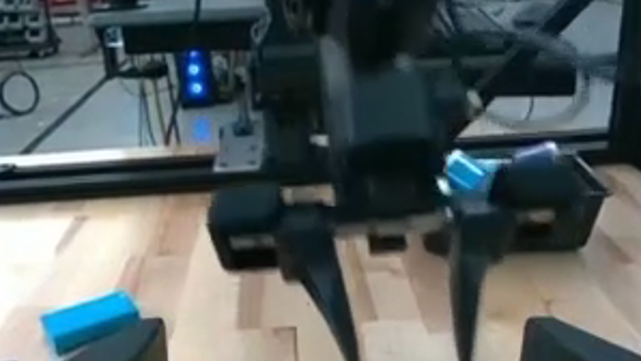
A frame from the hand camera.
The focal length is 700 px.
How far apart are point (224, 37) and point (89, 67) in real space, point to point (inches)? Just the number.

161

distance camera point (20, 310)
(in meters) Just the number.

0.52

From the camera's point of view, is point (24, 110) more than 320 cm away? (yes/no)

yes

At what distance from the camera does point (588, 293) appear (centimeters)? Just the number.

51

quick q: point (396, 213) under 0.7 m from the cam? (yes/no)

yes

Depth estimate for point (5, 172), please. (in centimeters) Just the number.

78

